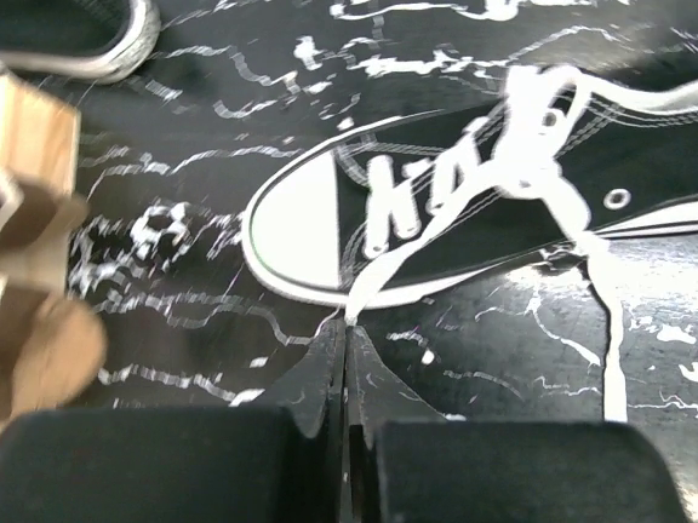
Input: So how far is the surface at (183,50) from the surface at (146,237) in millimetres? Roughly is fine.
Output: 125
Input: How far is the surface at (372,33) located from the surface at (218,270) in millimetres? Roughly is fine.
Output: 163
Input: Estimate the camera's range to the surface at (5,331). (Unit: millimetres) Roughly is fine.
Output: 207
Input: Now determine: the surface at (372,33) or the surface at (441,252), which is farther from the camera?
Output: surface at (372,33)
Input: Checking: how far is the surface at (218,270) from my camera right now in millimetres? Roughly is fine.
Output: 281
